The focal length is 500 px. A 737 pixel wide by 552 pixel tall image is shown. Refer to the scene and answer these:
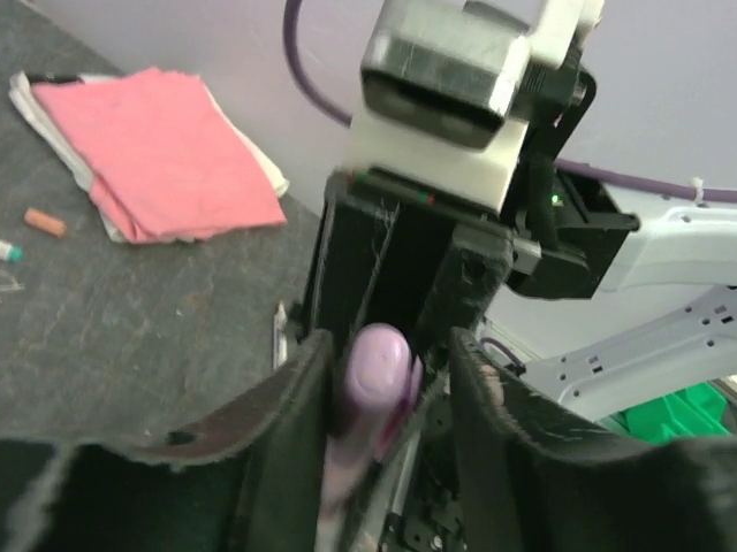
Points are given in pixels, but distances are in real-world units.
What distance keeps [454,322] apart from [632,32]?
529mm

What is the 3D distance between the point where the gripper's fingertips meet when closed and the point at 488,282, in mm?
38

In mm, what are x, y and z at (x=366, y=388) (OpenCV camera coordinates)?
(0, 27, 118)

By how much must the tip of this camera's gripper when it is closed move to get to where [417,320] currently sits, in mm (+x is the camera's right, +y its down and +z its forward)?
(11, -3, 35)

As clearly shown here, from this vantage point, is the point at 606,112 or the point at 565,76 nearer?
the point at 565,76

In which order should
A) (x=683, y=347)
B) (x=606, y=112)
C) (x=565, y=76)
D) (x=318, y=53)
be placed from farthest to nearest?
(x=318, y=53) > (x=606, y=112) > (x=683, y=347) > (x=565, y=76)

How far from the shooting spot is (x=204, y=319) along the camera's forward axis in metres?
0.492

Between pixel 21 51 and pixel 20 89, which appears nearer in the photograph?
pixel 20 89

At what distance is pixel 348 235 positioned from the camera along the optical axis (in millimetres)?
163

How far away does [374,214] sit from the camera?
159mm

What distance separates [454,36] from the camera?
12.7cm

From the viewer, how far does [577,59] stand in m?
0.139

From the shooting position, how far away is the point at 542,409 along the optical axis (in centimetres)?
8.4

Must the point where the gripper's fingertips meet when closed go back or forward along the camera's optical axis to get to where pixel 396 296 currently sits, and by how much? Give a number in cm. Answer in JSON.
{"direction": "forward", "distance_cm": 3.4}

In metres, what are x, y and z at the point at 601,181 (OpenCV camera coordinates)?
(0.140, -0.057, 0.290)

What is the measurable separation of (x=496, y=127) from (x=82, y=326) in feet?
1.317

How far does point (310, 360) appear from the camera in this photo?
0.114m

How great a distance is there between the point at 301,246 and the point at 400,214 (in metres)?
0.490

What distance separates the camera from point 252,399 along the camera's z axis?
0.093 metres

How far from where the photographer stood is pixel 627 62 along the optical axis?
0.544m

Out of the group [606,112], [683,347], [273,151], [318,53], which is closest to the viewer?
[683,347]

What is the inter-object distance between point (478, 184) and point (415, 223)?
0.089 ft

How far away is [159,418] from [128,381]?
4.0 centimetres

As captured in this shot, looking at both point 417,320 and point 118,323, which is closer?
point 417,320

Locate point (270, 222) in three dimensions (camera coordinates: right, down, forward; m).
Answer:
(-0.120, -0.066, 0.622)

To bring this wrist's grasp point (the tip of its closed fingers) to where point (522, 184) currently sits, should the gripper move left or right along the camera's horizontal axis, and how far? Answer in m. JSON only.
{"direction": "right", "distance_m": 0.070}
